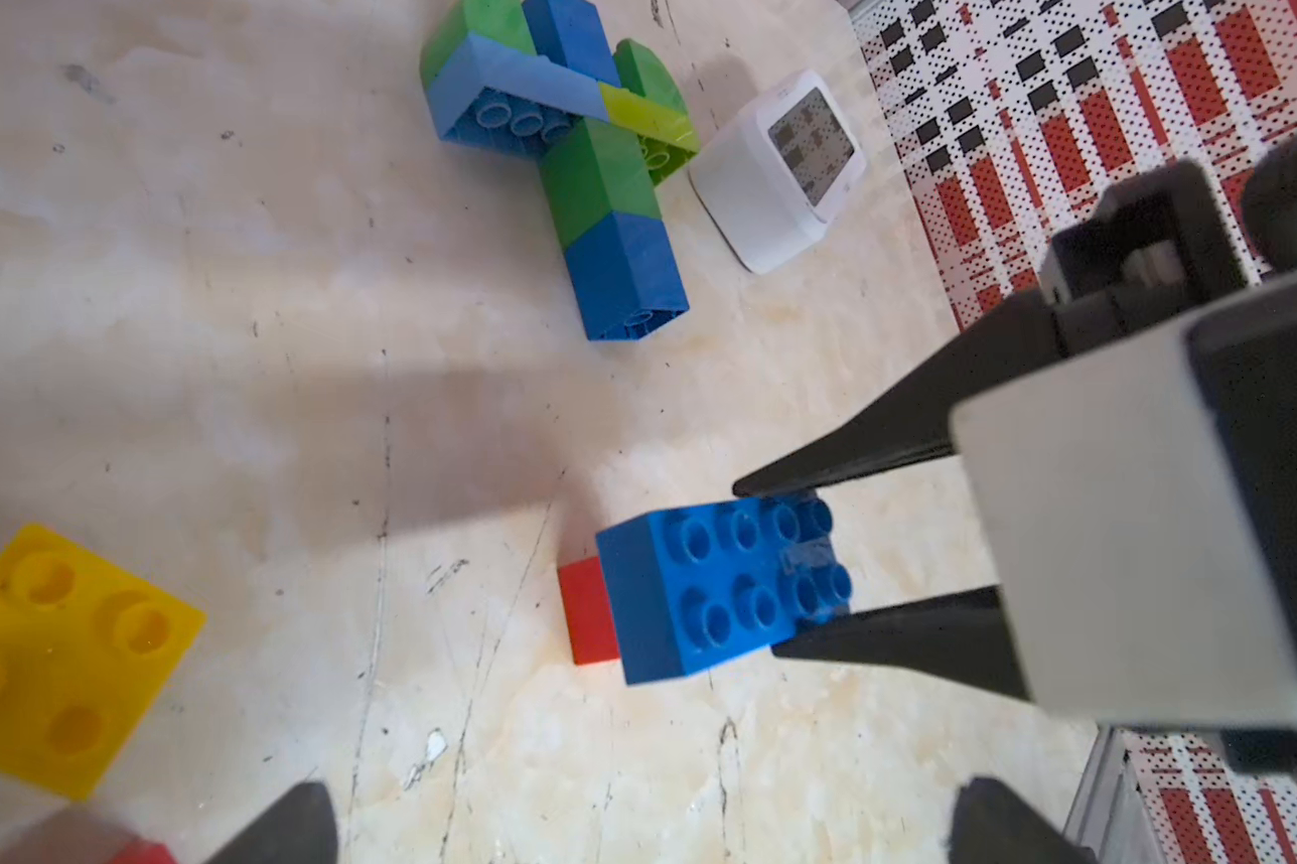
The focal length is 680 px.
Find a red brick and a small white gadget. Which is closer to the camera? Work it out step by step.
Red brick: pixel (585, 611), depth ≈ 22.8 cm
Small white gadget: pixel (780, 172), depth ≈ 35.4 cm
Depths: 22.8 < 35.4
Closer: red brick
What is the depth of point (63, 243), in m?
0.160
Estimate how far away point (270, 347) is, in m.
0.188
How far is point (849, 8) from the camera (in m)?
0.741
